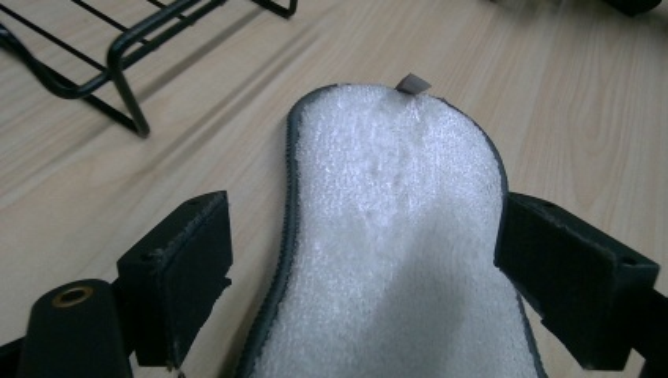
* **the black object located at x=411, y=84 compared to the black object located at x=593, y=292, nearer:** the black object located at x=593, y=292
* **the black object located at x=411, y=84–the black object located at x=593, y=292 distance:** 128 millimeters
